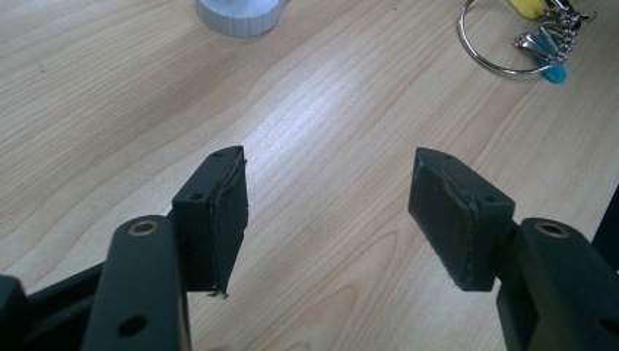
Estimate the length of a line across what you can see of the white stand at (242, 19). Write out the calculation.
Physical size ~ 5.2 cm
Edge pixels: (200, 19), (278, 19)
Size in the image = 278 - 200 = 78 px
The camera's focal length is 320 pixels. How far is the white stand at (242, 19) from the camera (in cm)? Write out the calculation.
Depth = focal length * physical size / size in the image = 320 * 5.2 / 78 = 21.3 cm
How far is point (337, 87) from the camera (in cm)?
21.3
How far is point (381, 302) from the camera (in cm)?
16.8
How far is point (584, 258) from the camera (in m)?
0.06
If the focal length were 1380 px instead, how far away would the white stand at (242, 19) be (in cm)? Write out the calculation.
Depth = focal length * physical size / size in the image = 1380 * 5.2 / 78 = 92.0 cm
